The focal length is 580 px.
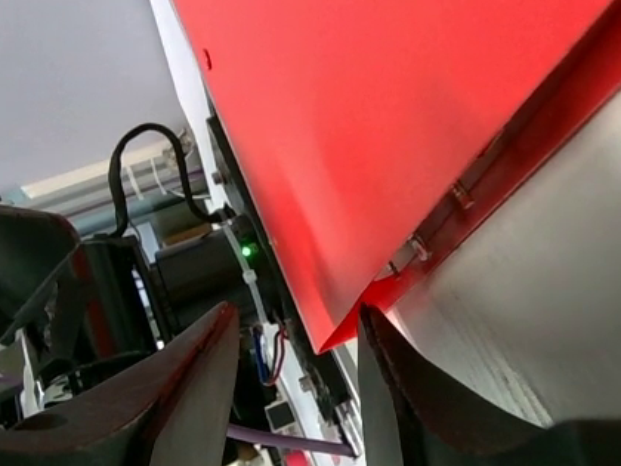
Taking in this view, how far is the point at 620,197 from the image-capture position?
64 millimetres

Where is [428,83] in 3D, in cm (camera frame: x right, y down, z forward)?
(1.7, -2.2, 8.5)

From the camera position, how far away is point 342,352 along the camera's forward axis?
0.859ft

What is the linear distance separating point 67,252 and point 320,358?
13.9 centimetres

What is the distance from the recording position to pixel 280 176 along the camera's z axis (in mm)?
177

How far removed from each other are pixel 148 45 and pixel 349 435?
0.424m

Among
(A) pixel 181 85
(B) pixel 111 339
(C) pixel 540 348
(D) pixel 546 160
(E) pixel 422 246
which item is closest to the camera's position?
(D) pixel 546 160

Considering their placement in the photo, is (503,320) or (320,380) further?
(320,380)

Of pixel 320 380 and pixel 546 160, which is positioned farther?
pixel 320 380

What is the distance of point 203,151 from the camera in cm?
59.2

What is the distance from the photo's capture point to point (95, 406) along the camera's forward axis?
0.081 metres

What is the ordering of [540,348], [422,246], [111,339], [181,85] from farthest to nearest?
1. [181,85]
2. [111,339]
3. [422,246]
4. [540,348]

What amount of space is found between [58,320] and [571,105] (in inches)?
11.09

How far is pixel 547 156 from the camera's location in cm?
7.2

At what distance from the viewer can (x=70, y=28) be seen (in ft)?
1.707

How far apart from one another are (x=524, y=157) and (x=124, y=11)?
1.728ft

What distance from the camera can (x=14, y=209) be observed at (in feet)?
0.704

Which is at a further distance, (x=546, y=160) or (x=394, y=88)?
(x=394, y=88)

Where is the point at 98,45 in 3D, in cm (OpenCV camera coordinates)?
(-19.7, -17.4, 54.5)

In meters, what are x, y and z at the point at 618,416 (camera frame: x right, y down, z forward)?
(0.043, 0.026, 0.079)

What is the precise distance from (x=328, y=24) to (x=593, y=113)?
62mm

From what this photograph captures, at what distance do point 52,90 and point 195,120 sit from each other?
148 millimetres

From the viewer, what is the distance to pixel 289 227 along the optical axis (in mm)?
188
